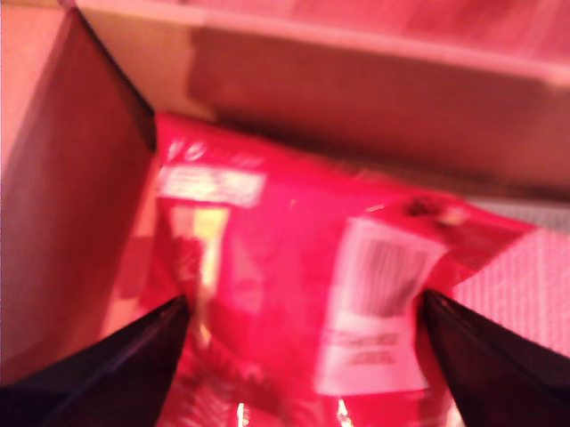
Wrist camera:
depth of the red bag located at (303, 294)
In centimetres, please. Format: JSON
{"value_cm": 10.5}
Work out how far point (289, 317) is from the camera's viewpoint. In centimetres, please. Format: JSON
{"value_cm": 10.4}
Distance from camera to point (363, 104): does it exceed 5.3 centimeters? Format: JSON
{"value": true}
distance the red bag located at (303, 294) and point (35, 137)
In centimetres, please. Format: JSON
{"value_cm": 7.6}
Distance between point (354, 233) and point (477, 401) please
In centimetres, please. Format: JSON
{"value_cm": 5.2}
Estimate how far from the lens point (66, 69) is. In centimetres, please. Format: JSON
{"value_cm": 10.3}
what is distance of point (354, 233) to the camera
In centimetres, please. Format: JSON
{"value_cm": 10.6}
